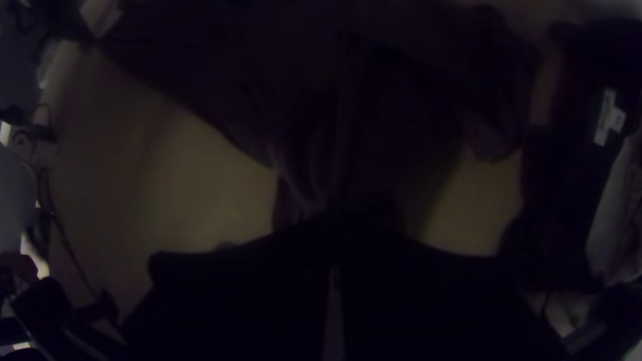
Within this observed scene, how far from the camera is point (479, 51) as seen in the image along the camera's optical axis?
15.8 cm

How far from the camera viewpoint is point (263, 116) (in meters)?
0.18

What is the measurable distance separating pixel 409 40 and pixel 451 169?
109 millimetres

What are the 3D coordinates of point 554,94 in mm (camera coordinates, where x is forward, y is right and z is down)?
(184, 244, -82)

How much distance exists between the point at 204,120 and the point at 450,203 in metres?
0.24

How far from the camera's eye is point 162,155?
0.26 metres

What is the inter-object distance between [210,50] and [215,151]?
9.7 cm

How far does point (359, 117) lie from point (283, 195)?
0.315 ft

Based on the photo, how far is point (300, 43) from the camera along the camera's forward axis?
7.24 inches

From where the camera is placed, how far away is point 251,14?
0.19 m

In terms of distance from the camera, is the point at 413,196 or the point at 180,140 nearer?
the point at 413,196

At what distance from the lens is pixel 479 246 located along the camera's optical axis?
0.20m

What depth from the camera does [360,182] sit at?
0.17 meters

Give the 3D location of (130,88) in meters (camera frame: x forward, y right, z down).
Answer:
(0.278, -0.267, -0.116)

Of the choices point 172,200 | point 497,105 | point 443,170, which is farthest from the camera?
point 172,200

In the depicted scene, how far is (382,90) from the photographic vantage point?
0.551 feet

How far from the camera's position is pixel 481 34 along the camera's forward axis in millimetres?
157

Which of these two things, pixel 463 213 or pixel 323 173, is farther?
pixel 463 213

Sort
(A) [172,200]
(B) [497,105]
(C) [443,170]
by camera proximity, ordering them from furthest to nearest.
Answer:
(A) [172,200] > (C) [443,170] > (B) [497,105]

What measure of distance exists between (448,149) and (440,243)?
81 millimetres

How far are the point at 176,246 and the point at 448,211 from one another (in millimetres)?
269

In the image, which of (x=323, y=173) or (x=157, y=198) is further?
(x=157, y=198)

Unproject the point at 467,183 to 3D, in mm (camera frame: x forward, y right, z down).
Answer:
(202, 124, 5)
